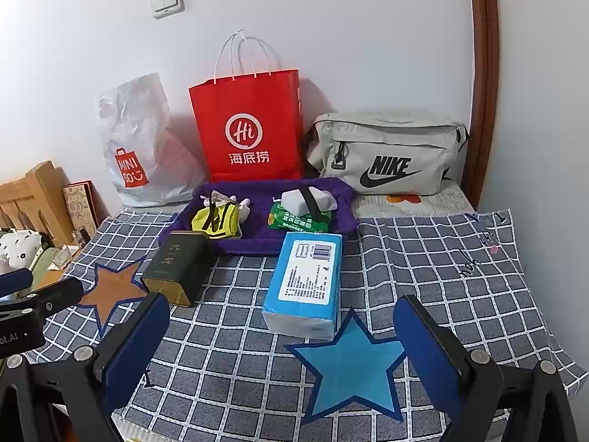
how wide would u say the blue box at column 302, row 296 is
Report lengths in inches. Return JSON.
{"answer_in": 3.6}

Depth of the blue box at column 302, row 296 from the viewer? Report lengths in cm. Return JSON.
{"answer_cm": 34.4}

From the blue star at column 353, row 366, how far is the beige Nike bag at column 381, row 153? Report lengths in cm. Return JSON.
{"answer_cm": 43.6}

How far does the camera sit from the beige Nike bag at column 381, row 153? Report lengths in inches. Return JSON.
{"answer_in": 22.4}

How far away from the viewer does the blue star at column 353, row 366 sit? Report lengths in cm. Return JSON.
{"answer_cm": 30.6}

